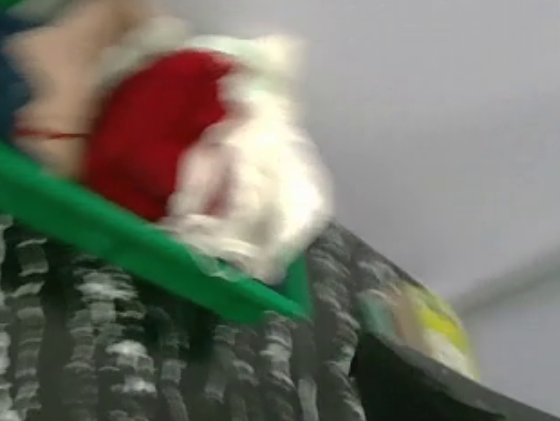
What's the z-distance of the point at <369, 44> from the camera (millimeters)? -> It's roughly 731mm from the lens.
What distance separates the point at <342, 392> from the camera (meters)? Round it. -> About 0.74m.
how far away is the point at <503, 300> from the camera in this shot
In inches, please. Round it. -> It's 42in away.
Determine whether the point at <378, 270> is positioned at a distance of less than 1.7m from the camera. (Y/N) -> Y
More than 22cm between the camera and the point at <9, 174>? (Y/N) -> Y
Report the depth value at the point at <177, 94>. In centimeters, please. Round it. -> 50cm or so.
